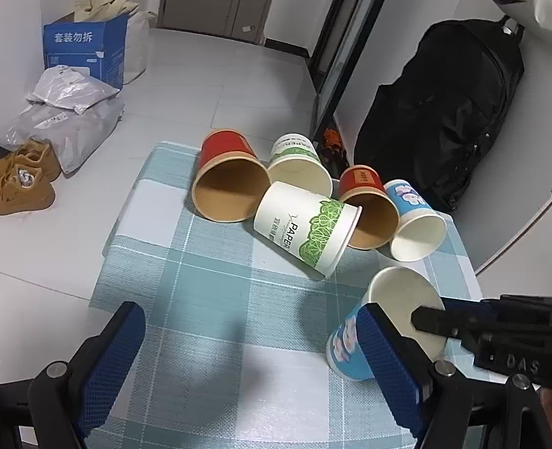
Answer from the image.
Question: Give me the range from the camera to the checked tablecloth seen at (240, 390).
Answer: 186mm

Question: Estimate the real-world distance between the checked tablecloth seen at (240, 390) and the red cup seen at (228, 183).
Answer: 203mm

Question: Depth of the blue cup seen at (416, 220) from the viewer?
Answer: 310mm

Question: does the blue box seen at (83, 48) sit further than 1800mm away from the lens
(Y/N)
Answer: N

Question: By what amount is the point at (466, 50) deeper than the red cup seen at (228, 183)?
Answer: 59mm

